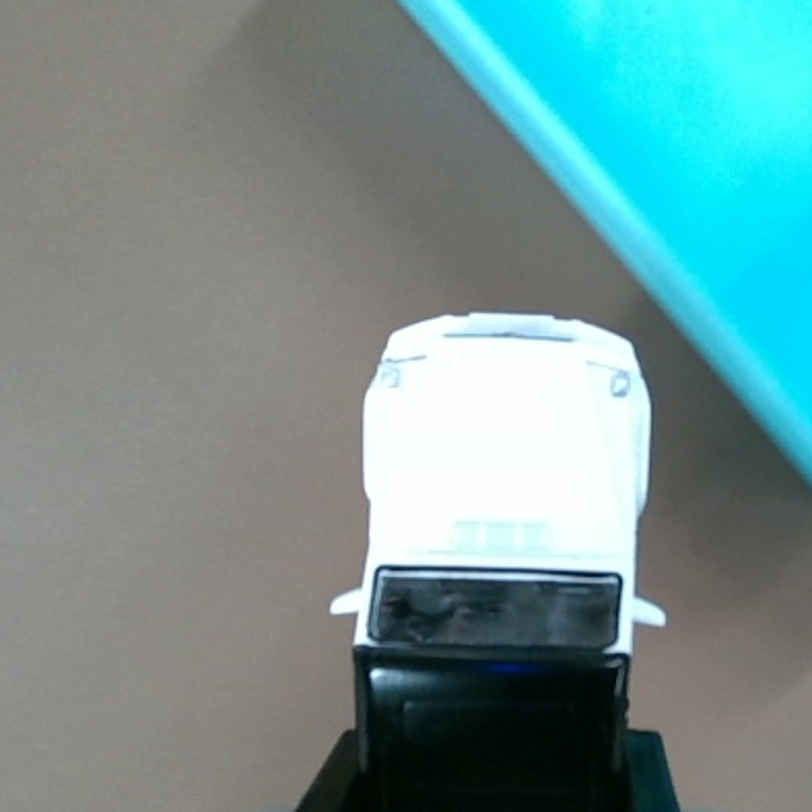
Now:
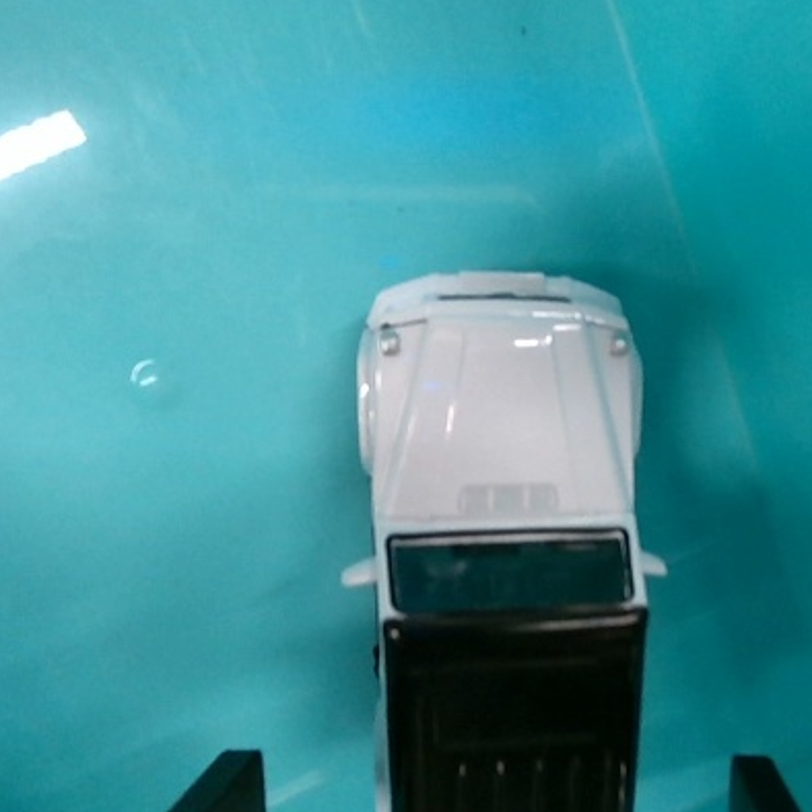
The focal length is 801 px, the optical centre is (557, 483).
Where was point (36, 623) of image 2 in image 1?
[799, 193]
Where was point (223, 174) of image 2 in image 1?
out of view
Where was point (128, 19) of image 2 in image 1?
out of view
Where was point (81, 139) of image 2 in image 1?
out of view
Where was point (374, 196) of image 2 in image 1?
out of view
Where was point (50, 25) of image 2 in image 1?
out of view
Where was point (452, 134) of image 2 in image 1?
out of view
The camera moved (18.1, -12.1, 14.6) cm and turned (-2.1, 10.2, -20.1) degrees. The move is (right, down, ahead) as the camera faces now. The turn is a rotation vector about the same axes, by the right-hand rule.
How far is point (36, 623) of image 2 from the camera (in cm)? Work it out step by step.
Match in image 1: (799, 193)
Lens distortion: small
With the camera's turn undone = (799, 193) rotated by (2.1, -10.2, 20.1) degrees = (740, 248)
Disparity in x = 740 − 36 = 704 px
Pixels from centre = 740 − 557 = 183 px
Depth = (focal length × move right − pixels from centre × move ahead) ÷ disparity = (801 × 18.1 − 183 × 14.6) ÷ 704 = (14498.1 − 2671.8) ÷ 704 = 11826.3 ÷ 704 = 16.8 cm
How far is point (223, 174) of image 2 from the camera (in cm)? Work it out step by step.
Match in image 1: out of view, so can't triangulate
Estimated depth ≈ 14.6 cm
